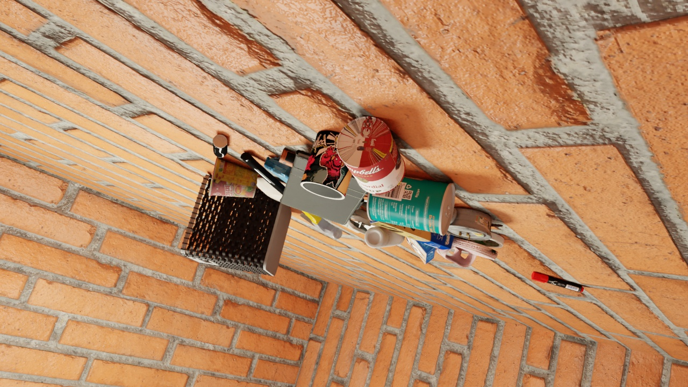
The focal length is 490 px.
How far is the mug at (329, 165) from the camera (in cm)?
89.2
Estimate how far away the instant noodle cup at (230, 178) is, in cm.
125.9
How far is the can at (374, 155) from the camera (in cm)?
79.1
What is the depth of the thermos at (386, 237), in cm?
131.1
